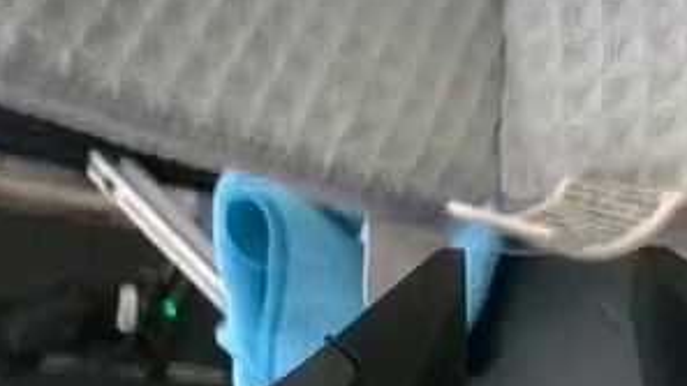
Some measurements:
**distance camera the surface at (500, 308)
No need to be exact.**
about 8 inches

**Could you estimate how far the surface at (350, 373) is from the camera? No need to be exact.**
about 3 inches

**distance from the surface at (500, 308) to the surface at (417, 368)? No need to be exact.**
about 6 inches

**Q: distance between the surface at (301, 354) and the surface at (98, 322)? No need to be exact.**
about 19 inches

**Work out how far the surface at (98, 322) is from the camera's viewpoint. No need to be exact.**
about 27 inches

